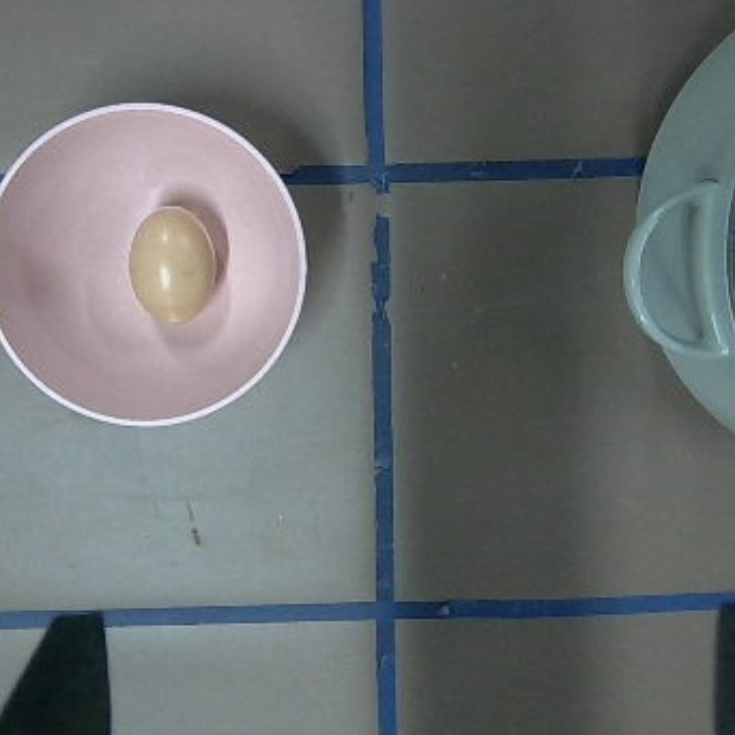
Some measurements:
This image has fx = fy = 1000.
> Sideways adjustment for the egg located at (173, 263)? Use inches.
3.6 left
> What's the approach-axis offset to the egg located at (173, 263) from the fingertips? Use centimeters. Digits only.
32.8
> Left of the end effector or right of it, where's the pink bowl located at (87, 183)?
left
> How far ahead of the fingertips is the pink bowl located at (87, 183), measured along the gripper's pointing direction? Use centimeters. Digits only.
35.0
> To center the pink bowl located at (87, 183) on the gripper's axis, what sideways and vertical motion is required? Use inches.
5.4 left and 2.6 up
